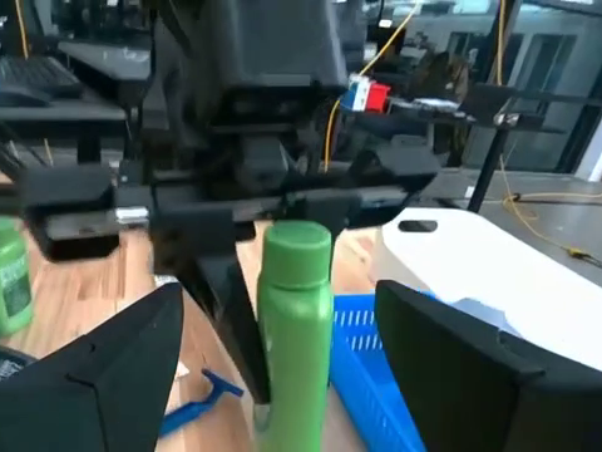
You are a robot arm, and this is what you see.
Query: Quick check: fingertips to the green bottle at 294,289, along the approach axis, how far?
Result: 2.2 centimeters
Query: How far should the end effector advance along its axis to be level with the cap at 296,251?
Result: 2.3 centimeters
